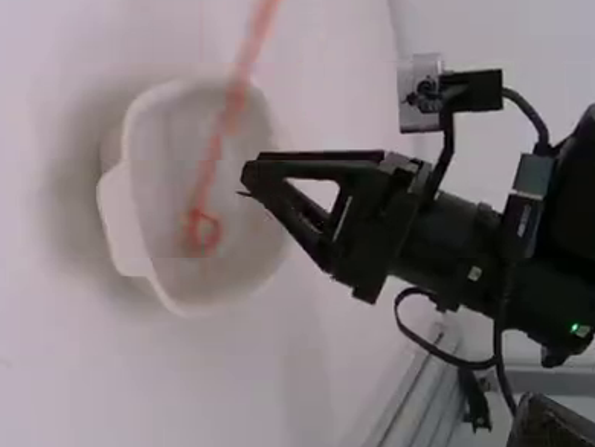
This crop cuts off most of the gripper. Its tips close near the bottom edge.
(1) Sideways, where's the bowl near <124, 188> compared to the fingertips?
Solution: 49 millimetres to the left
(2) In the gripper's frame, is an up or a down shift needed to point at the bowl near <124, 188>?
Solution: down
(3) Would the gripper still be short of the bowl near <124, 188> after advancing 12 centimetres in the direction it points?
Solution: yes
